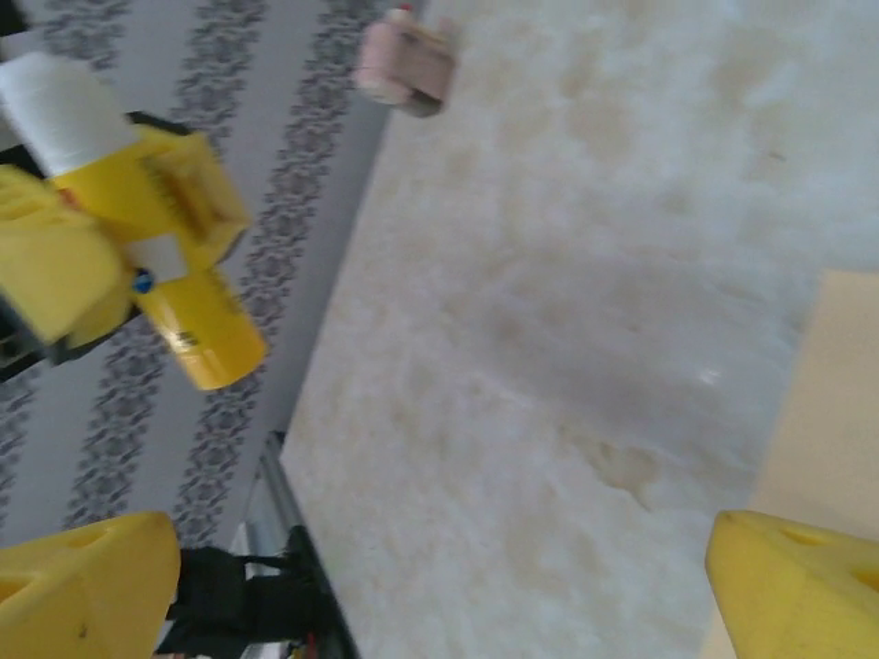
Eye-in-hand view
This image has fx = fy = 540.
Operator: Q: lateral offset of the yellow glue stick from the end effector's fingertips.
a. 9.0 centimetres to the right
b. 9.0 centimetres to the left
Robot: b.
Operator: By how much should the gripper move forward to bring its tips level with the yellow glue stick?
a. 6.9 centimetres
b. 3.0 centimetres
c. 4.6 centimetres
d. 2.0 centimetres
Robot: a.
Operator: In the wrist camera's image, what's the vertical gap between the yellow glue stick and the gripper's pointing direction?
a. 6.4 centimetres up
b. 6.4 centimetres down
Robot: a.
